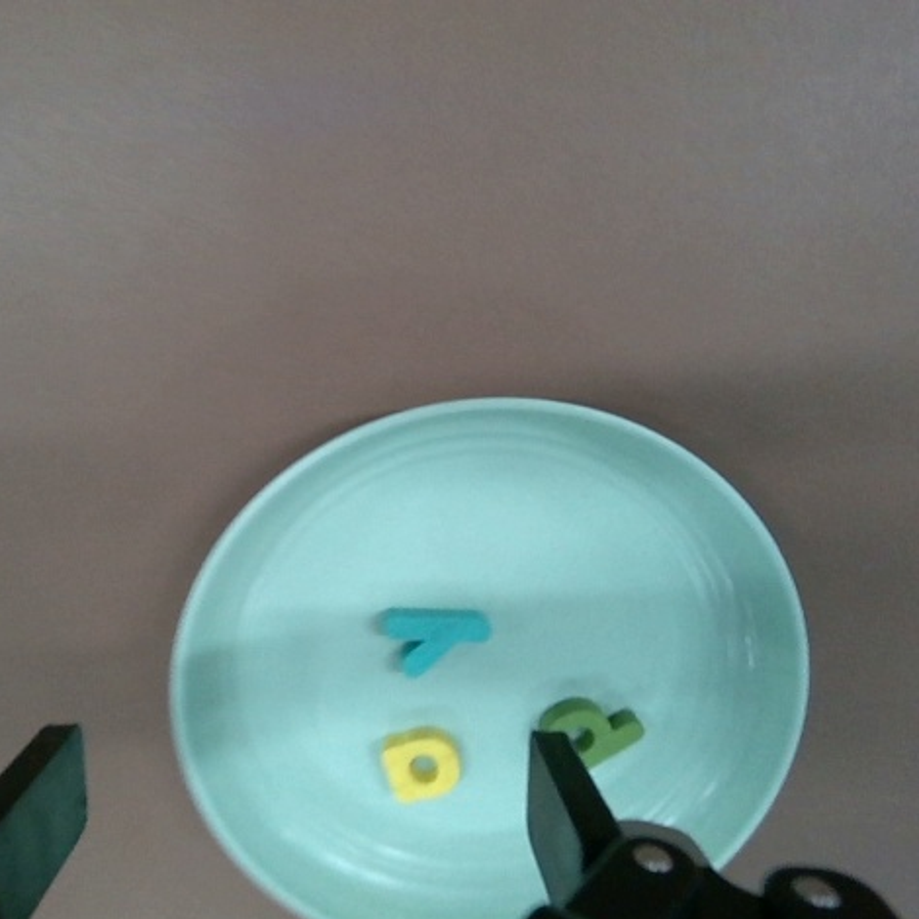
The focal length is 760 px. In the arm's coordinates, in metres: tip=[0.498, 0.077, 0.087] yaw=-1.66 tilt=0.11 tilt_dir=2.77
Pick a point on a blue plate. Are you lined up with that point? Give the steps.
Blue plate: pixel (628, 581)
Where the gripper would land: (335, 594)
Offset right in the image ≈ 0.096 m
Offset up in the image ≈ 0.005 m
Image right, in the arm's axes = (cos(yaw), sin(yaw)) = (cos(-1.66), sin(-1.66)) = (-0.089, -0.996)
Image up, in the arm's axes = (-sin(yaw), cos(yaw)) = (0.996, -0.089)
Move = offset right × image right + offset up × image up = 0.096 × (-0.089, -0.996) + 0.005 × (0.996, -0.089) = (-0.004, -0.096) m
Target = tip + move = (0.498, 0.077) + (-0.004, -0.096) = (0.494, -0.019) m
Length of the move = √((-0.004)² + (-0.096)²) = 0.096 m
Lined up (within 0.02 m)? 0.096 ≥ 0.02, so no
